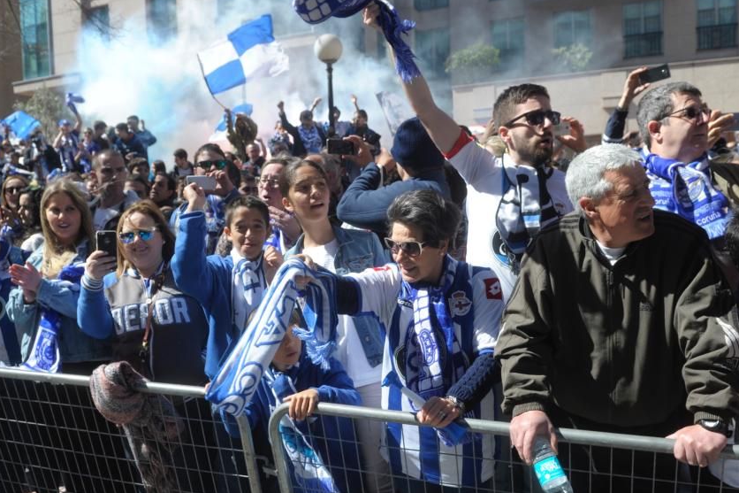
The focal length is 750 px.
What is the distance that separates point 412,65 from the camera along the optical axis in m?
3.34

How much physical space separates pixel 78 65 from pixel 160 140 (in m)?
6.58

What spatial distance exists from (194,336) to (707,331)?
2364mm

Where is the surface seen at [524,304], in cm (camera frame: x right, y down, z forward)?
(54, 20, 260)

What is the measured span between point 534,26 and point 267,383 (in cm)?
3032

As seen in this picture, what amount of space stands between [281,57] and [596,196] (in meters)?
12.9

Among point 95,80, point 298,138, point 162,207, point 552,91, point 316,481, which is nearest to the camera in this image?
point 316,481

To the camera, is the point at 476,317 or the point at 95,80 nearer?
the point at 476,317

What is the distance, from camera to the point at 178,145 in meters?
26.0

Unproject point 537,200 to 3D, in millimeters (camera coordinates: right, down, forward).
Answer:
(746, -205, 3355)

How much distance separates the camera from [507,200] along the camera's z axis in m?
3.38

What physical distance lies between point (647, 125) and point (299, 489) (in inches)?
89.1

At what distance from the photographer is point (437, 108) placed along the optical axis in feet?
11.2

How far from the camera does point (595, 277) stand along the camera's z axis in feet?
8.39

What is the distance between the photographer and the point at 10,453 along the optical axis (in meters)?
3.68

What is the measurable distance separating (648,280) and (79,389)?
2.56m

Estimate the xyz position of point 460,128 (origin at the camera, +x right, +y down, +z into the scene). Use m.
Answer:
(0.42, -0.54, 3.47)

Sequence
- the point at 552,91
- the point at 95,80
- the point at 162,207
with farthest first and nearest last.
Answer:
the point at 95,80 > the point at 552,91 > the point at 162,207

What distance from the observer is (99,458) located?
3.51 metres

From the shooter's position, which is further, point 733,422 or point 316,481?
point 316,481

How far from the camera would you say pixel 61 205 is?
14.3ft

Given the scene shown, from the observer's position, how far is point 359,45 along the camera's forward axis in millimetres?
27244

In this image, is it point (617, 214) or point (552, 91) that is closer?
point (617, 214)
